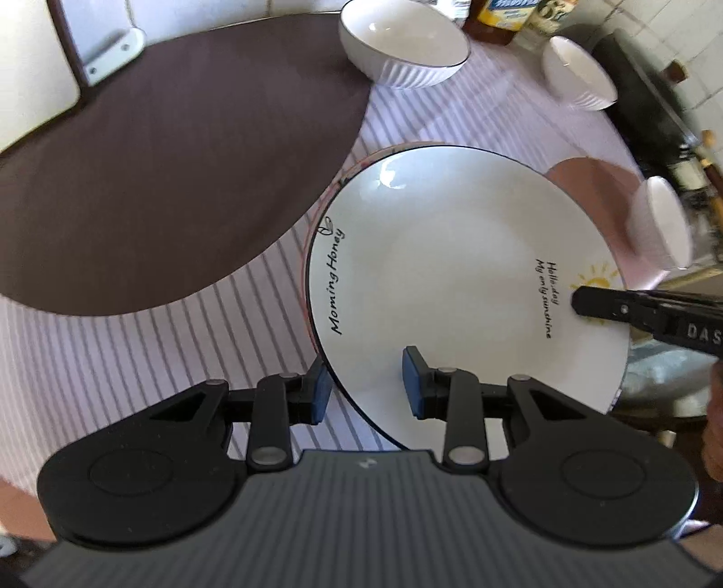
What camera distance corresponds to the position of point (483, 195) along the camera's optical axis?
0.663ft

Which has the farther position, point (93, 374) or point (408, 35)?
point (408, 35)

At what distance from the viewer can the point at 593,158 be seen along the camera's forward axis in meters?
0.338

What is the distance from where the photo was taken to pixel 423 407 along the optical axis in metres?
0.099

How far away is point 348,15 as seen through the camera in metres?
0.242

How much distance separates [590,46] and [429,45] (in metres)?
0.477

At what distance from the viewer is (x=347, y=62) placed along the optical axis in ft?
0.978

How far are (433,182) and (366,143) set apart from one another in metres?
0.100

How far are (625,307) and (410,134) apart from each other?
8.77 inches

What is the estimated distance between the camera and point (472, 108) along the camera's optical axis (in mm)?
312

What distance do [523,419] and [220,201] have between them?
9.11 inches

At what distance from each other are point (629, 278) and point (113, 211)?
49.7cm

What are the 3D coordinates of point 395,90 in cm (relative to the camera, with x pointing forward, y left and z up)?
(29.7, -2.9, 18.7)

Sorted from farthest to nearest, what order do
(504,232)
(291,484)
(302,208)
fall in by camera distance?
(302,208)
(504,232)
(291,484)

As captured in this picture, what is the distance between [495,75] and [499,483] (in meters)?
0.439

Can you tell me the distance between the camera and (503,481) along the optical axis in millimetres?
52

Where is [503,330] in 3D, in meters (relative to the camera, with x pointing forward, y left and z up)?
(0.190, -0.082, -0.030)

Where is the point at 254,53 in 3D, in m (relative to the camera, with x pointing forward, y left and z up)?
(0.280, 0.116, 0.236)

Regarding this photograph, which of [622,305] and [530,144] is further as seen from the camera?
[530,144]

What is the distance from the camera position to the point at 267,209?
234 millimetres

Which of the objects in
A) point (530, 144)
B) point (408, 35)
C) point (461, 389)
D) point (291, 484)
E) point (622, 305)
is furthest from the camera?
point (530, 144)

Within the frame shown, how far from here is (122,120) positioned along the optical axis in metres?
0.229

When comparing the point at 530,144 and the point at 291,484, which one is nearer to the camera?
the point at 291,484
